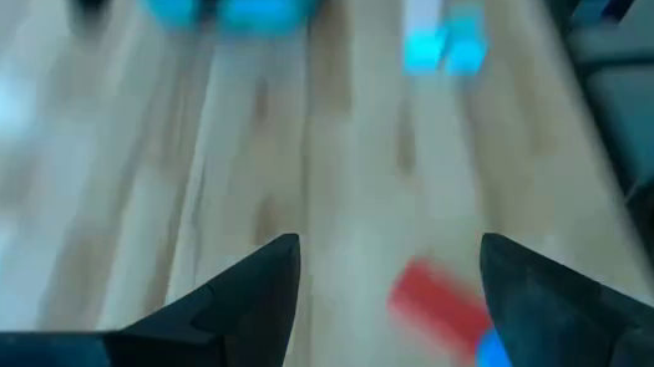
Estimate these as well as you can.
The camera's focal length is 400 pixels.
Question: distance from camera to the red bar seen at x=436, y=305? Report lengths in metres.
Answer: approx. 0.236 metres

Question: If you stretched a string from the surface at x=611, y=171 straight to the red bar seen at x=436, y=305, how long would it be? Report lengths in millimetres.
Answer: approx. 170 millimetres

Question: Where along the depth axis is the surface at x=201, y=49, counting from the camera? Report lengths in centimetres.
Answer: approx. 40.1 centimetres

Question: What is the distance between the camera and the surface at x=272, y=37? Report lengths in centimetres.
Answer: approx. 39.7 centimetres

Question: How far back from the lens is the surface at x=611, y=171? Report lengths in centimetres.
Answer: approx. 27.9 centimetres

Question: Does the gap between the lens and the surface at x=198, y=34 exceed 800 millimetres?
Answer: no

